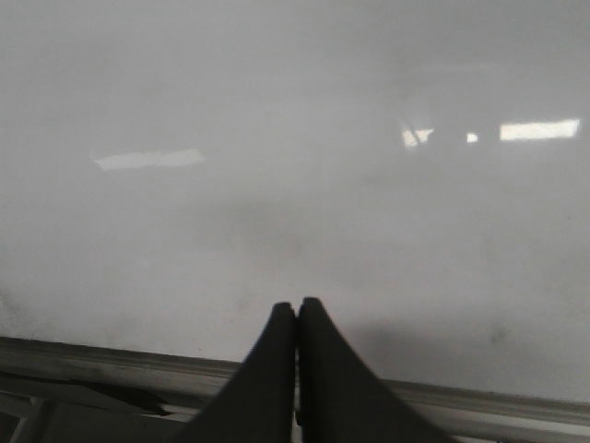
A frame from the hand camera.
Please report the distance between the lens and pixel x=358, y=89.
~171 millimeters.
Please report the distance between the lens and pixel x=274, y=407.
~70 millimeters.
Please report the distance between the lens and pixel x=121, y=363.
~244 millimeters.
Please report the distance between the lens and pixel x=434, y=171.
~170 millimeters.
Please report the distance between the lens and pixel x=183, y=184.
~208 millimeters.
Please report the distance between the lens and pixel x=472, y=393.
~184 millimeters.
